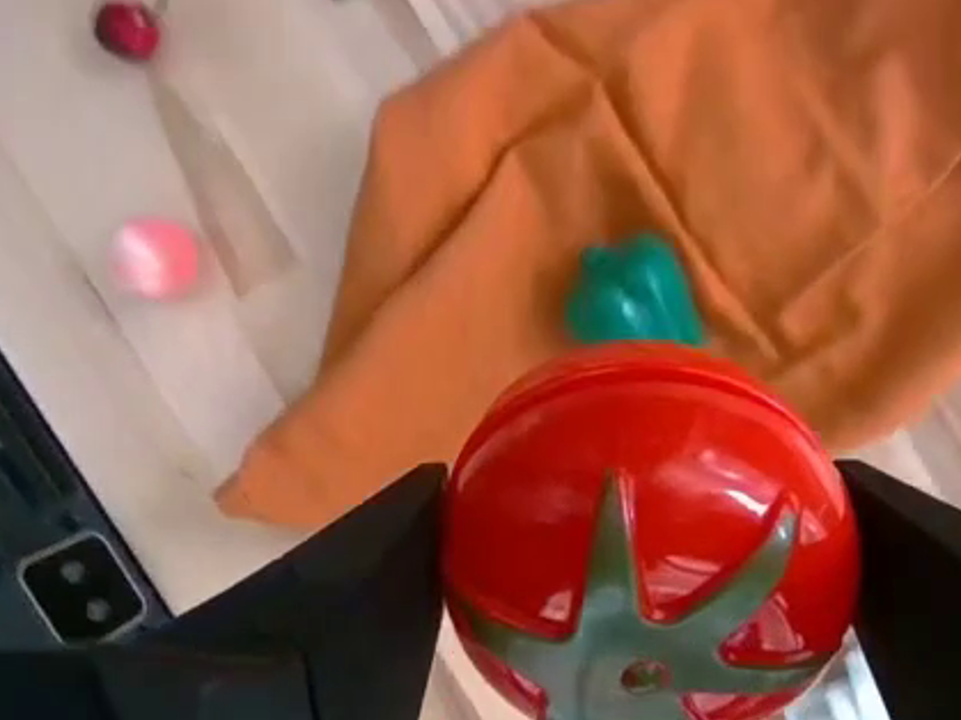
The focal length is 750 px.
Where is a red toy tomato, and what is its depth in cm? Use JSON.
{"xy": [652, 549], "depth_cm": 8.1}
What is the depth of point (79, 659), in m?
0.037
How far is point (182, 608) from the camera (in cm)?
32.7
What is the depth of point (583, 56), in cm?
27.8
